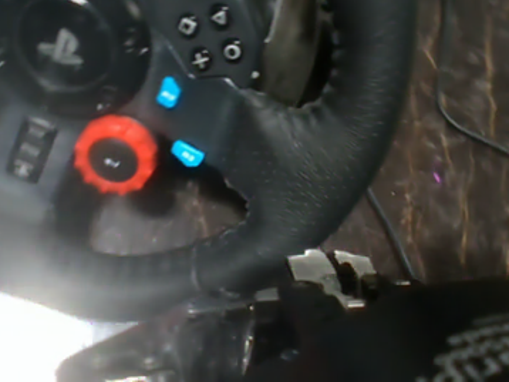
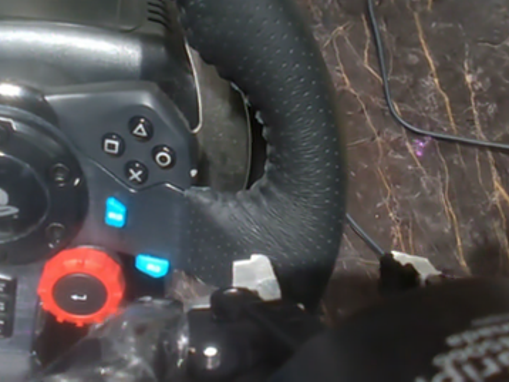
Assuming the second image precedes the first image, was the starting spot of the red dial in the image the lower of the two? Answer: yes
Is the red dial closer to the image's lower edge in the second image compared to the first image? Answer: yes
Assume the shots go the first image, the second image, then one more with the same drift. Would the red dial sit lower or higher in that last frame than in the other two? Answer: lower
